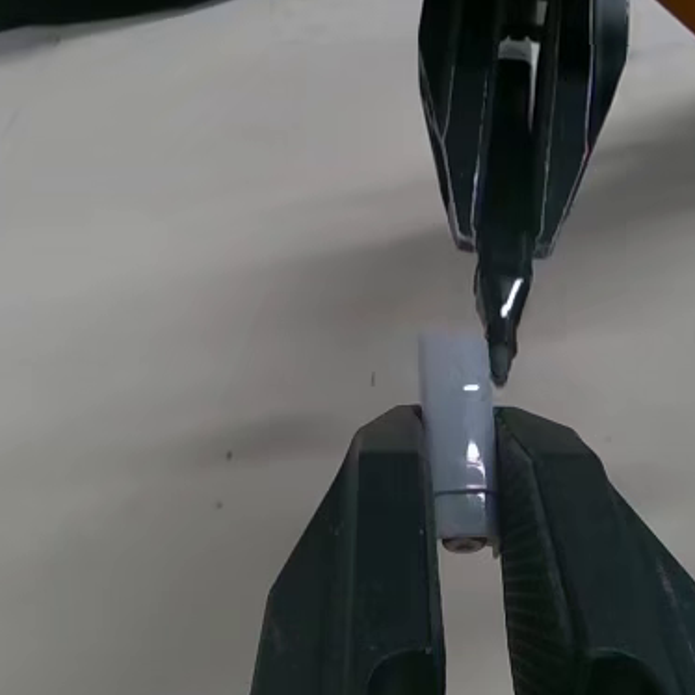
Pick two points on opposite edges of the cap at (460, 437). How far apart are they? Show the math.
Real span ≈ 2.8 cm
Edge pixels: (451, 331), (471, 551)
Span in pixels = √((471 - 451)² + (551 - 331)²) = 221 px
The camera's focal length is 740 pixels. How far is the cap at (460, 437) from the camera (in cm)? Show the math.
Distance from the camera = focal length · real span / span in pixels = 740 · 2.8 / 221 = 9.4 cm
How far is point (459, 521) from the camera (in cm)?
8.7
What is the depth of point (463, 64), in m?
0.120
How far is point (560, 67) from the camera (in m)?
0.121
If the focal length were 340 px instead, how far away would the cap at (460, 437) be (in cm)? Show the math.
Distance from the camera = focal length · real span / span in pixels = 340 · 2.8 / 221 = 4.3 cm
